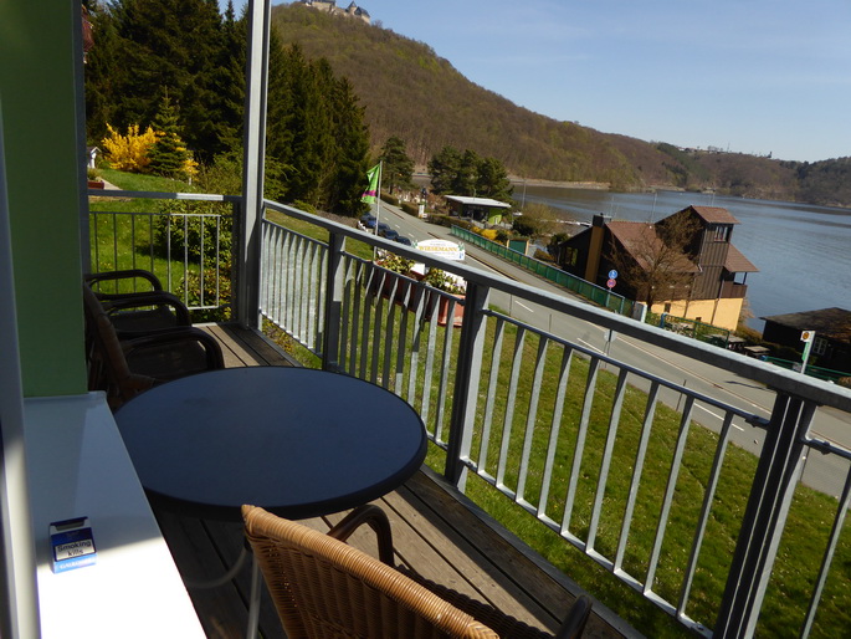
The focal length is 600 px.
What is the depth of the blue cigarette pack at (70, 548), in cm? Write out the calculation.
Endpoints: (65, 520), (75, 569)
Actual span ~ 7.3 cm
Apparent span = sqrt((75 - 65)**2 + (569 - 520)**2) = 50 px
Distance from the camera = focal length * actual span / apparent span = 600 * 7.3 / 50 = 87.6 cm
